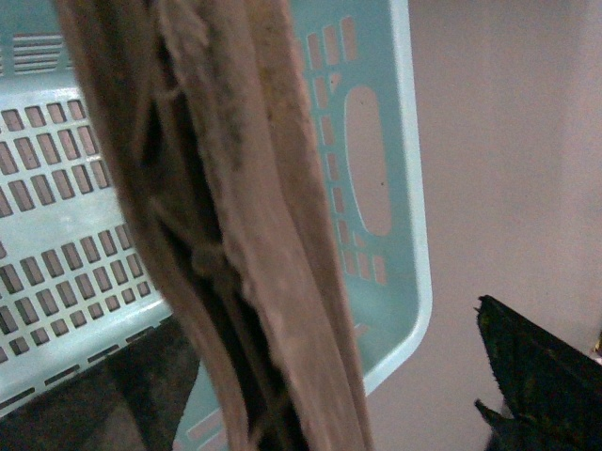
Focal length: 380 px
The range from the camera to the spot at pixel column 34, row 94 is 243 millimetres.
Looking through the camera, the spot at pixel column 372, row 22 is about 210 millimetres away.
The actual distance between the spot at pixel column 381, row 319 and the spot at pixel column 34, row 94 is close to 289 millimetres.
